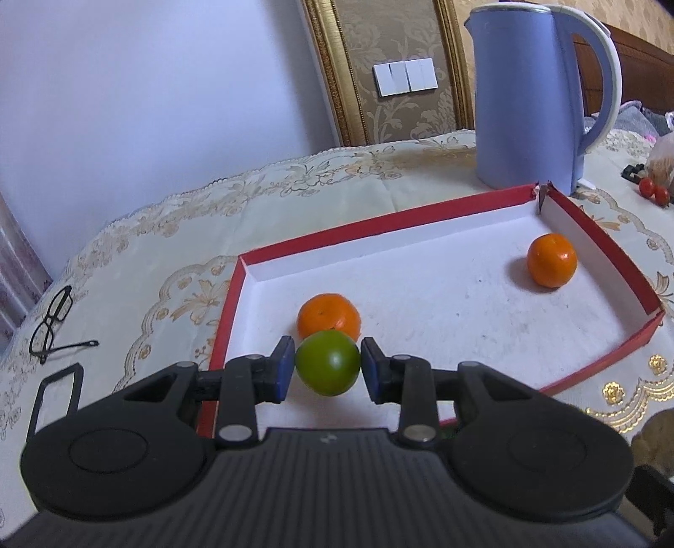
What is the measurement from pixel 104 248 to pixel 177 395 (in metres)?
0.61

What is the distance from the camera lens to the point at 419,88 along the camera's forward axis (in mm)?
726

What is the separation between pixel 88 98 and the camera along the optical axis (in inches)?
24.81

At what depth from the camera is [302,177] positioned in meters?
0.50

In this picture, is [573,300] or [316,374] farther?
[573,300]

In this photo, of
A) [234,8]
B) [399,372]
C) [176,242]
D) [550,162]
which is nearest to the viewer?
[399,372]

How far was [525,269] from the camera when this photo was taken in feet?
0.74

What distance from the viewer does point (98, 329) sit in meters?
0.31

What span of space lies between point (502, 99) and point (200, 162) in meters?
0.81

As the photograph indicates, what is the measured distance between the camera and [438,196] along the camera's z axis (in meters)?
0.35

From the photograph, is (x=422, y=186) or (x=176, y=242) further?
(x=176, y=242)

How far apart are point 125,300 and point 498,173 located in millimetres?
495

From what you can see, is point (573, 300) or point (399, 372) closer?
point (399, 372)

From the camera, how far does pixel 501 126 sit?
0.29m

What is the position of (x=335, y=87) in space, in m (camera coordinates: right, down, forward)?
(0.018, -0.446, 0.693)

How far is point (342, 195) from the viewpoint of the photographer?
41.2 cm

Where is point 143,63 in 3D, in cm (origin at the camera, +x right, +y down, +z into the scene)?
(-51.9, -57.1, 63.1)

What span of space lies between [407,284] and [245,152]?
2.468 feet

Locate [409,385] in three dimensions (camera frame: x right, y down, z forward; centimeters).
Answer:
(2.3, 3.4, 8.3)

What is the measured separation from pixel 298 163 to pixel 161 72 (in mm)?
548

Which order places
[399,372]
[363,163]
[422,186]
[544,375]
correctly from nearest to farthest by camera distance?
1. [399,372]
2. [544,375]
3. [422,186]
4. [363,163]

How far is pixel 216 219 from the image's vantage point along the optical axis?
1.495 ft

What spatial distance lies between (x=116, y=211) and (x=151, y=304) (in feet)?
2.46
